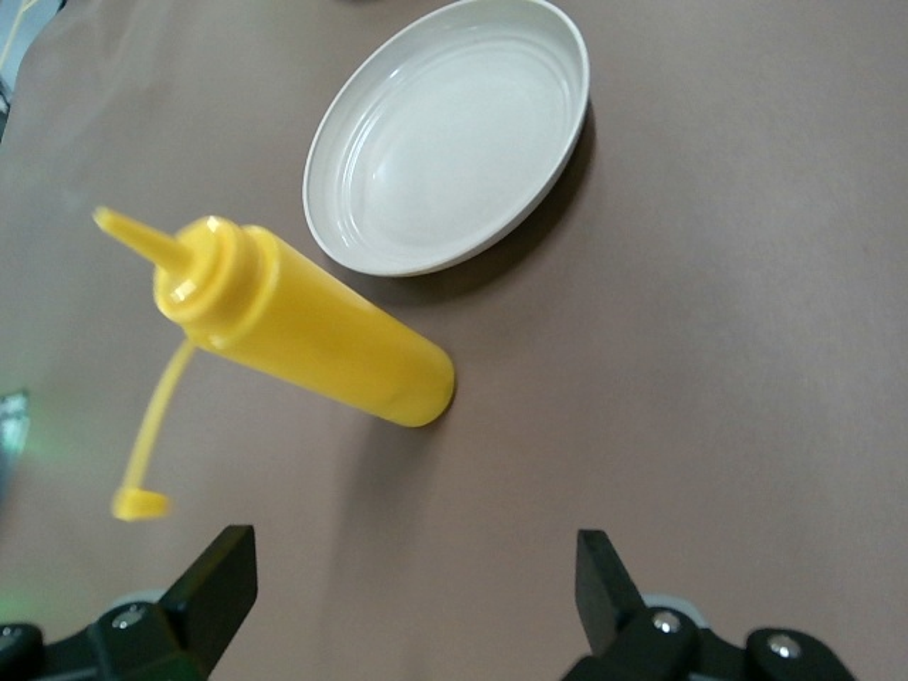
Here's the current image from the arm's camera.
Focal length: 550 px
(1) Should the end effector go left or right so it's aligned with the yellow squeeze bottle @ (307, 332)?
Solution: left
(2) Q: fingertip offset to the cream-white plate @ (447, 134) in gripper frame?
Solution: 0.6 centimetres right / 17.2 centimetres up / 21.4 centimetres forward
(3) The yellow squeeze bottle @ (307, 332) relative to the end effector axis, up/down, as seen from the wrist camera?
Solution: 5.9 centimetres up
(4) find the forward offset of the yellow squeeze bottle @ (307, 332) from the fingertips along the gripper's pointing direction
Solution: 4.1 centimetres
